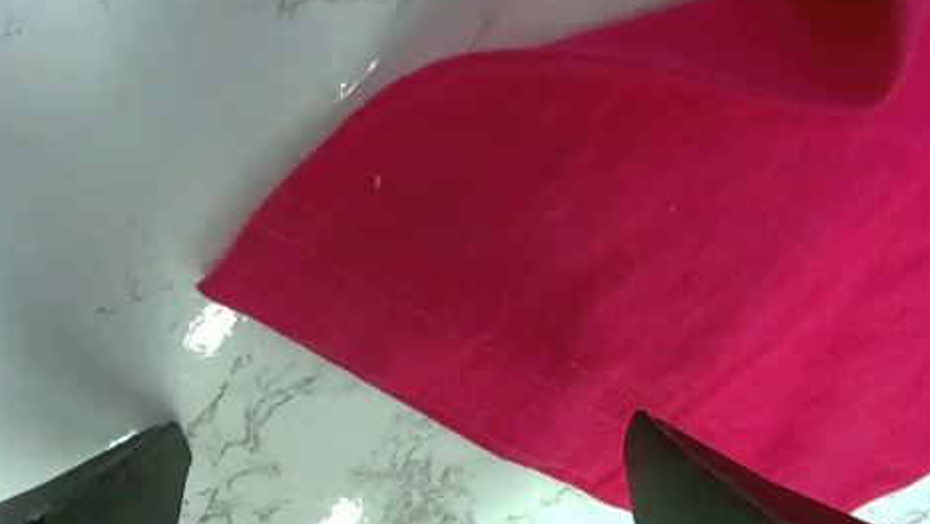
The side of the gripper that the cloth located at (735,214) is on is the right.
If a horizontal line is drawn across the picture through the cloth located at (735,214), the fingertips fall below it.
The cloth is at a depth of 15.0 cm.
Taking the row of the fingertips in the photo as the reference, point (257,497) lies below it.
